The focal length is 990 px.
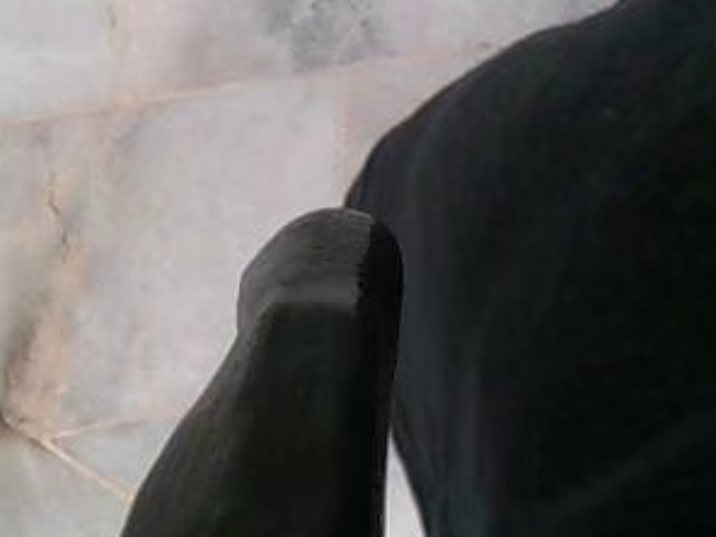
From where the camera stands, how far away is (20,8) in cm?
76.4

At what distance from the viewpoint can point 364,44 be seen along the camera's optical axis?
0.748 meters

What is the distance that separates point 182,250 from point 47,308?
109 mm

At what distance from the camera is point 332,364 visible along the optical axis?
0.070 meters

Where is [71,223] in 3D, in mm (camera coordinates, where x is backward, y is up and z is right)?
(-754, 34, -214)

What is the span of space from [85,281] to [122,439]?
0.119 m

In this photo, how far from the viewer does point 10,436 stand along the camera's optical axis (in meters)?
0.750

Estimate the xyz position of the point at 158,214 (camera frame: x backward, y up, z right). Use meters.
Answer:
(-0.750, 0.041, -0.148)

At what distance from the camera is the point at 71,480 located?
2.447 ft

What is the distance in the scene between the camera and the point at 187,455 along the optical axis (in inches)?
2.75

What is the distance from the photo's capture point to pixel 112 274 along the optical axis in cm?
75.1

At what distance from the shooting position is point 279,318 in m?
0.075

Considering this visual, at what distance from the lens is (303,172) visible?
29.35 inches

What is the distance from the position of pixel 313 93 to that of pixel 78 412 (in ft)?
0.963

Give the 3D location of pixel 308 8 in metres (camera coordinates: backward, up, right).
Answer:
(-0.752, 0.202, -0.037)
